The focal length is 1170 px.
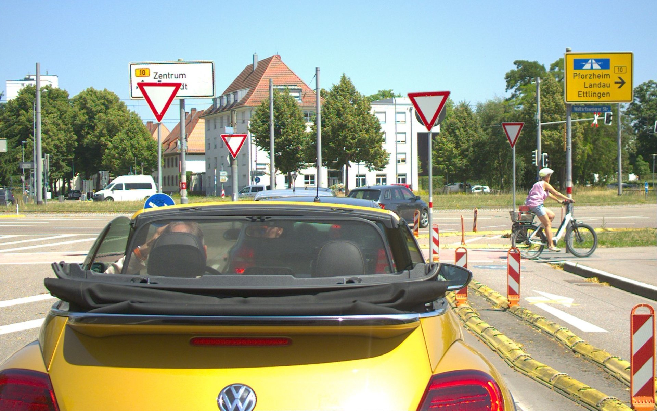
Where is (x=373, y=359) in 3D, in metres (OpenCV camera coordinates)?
(0.14, 0.47, 3.49)

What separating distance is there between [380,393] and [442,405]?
0.19m

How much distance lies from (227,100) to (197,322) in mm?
22442

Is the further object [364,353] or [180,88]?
[180,88]

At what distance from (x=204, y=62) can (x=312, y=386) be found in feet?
73.7

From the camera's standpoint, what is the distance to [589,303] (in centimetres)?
1554

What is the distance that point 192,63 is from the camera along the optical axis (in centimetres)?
2549

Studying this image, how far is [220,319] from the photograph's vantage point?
3.66 m

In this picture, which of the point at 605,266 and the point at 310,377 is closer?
the point at 310,377

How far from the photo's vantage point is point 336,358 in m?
3.51

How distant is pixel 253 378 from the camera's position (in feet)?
11.2

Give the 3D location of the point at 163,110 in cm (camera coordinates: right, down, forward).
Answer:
(-296, -165, 2135)

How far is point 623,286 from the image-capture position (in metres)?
18.3

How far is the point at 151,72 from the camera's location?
25322 mm

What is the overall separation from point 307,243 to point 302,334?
1.05 metres

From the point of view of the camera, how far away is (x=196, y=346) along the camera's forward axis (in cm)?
334

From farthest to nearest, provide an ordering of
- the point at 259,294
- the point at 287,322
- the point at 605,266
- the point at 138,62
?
1. the point at 138,62
2. the point at 605,266
3. the point at 259,294
4. the point at 287,322

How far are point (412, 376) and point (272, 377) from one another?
419mm

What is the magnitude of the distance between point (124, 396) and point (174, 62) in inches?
881

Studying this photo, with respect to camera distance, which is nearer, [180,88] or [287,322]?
[287,322]

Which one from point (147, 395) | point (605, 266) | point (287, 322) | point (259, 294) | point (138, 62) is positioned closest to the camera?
point (147, 395)

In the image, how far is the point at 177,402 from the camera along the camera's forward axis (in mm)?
3395

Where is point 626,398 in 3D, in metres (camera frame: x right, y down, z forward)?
(2.17, 1.42, 8.50)
